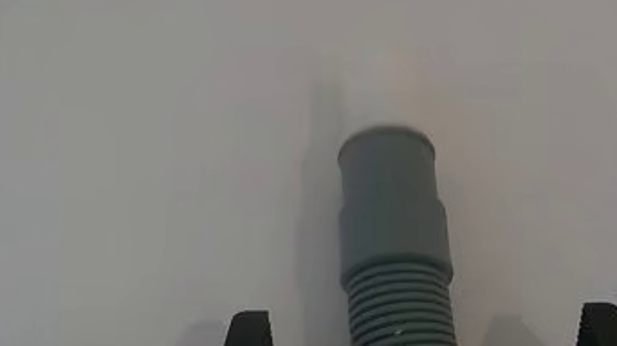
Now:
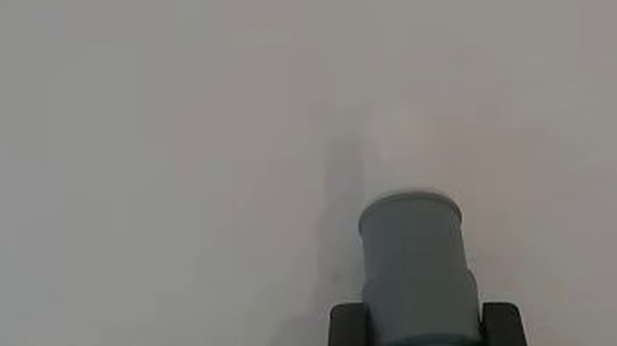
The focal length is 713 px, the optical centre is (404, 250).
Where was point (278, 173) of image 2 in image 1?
[334, 123]
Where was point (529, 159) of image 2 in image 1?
[573, 111]
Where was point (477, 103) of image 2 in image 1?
[524, 59]
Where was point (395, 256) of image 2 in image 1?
moved
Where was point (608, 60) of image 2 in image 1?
out of view
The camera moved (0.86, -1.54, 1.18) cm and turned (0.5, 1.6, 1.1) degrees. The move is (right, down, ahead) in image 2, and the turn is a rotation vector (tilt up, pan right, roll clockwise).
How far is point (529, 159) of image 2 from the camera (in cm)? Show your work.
Same point in image 1: (573, 111)
Lens distortion: small
Without the rotation = (573, 111) rotated by (-0.5, -1.6, -1.1) degrees = (549, 115)
Shift in y = 115 − 159 = -44 px
Pixels from centre = 115 − 250 = -135 px
Depth = (focal length × move down − pixels from centre × move ahead) / shift = (713 × (-1.54) − (-135) × 1.18) / (-44) = (-1098.02 − (-159.3)) / (-44) = -938.72 / (-44) = 21.3 cm
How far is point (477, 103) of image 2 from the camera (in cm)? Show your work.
Same point in image 1: (524, 59)
Lens distortion: small
Without the rotation = (524, 59) rotated by (-0.5, -1.6, -1.1) degrees = (500, 64)
Shift in y = 64 − 103 = -39 px
Pixels from centre = 64 − 250 = -186 px
Depth = (focal length × move down − pixels from centre × move ahead) / shift = (713 × (-1.54) − (-186) × 1.18) / (-39) = (-1098.02 − (-219.48)) / (-39) = -878.54 / (-39) = 22.5 cm
